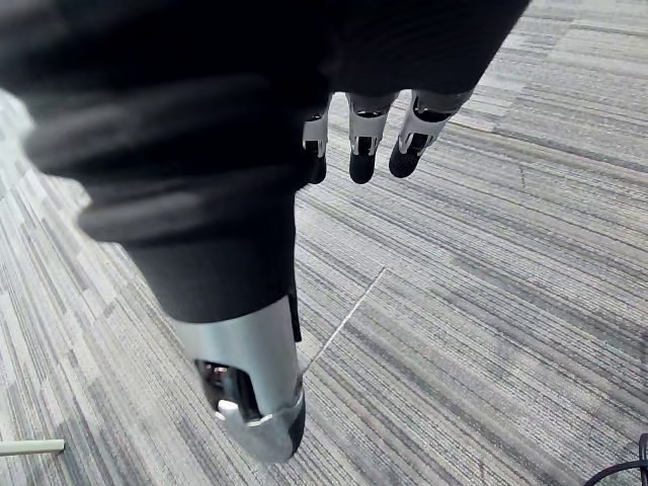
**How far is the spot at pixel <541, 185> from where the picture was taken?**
approximately 48.4 centimeters

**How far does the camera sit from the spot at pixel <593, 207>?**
approximately 44.1 centimeters

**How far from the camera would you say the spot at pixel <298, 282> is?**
approximately 56.3 centimeters

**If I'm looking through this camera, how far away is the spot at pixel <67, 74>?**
approximately 4.0 centimeters

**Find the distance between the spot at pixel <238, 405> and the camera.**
approximately 6.4 centimeters

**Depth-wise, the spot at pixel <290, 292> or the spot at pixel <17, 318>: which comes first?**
the spot at pixel <290, 292>

